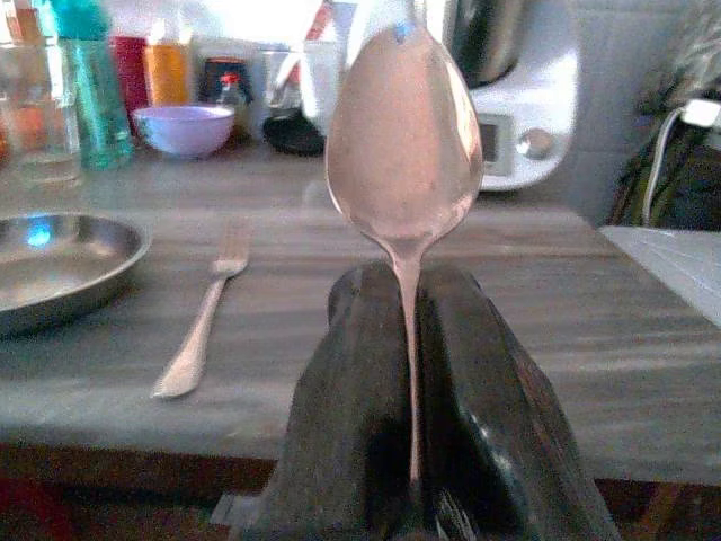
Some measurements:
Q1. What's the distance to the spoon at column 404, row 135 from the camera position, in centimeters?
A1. Maybe 11.5 centimeters.

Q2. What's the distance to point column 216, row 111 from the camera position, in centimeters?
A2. Maybe 70.0 centimeters.

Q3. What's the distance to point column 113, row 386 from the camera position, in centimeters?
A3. Maybe 22.6 centimeters.

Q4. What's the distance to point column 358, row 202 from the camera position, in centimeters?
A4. Maybe 11.8 centimeters.

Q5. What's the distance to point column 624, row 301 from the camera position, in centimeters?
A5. Maybe 33.4 centimeters.

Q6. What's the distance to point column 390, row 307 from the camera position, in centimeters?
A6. Maybe 7.6 centimeters.

